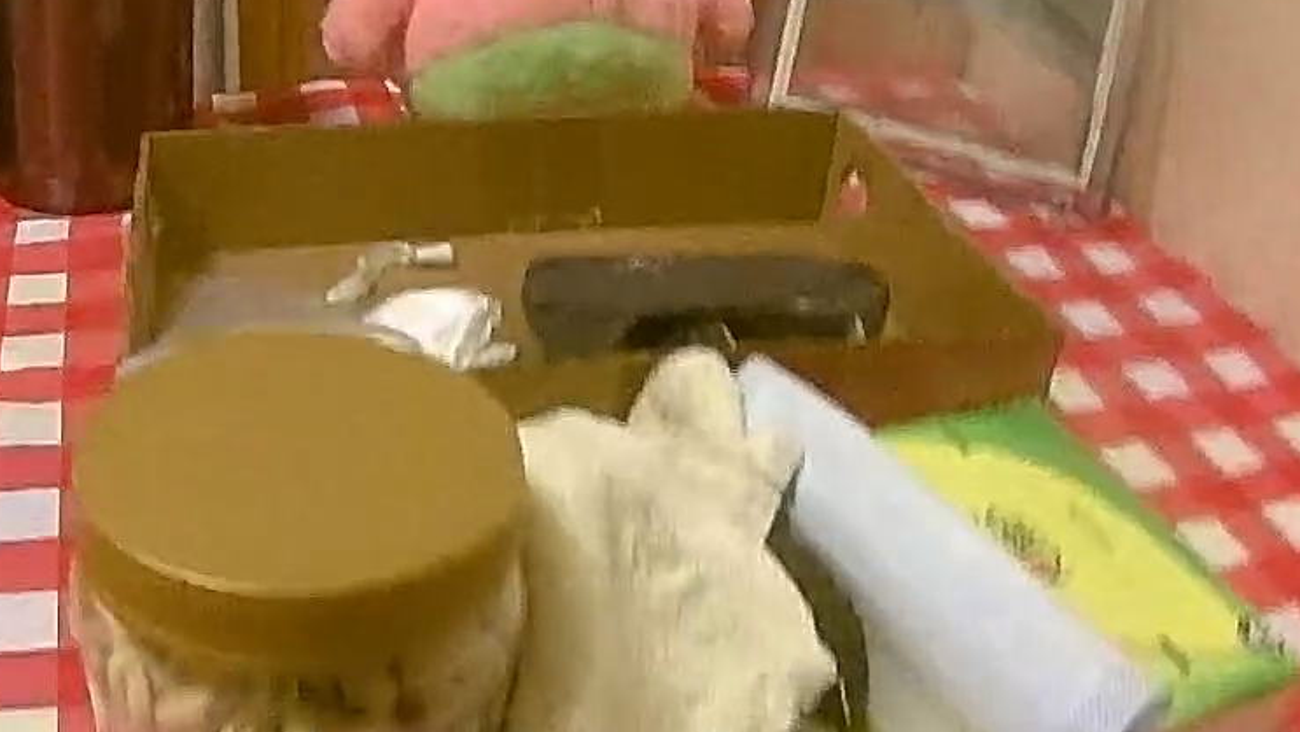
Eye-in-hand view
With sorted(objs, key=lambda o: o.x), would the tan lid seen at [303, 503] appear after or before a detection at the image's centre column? before
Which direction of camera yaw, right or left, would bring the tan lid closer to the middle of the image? left
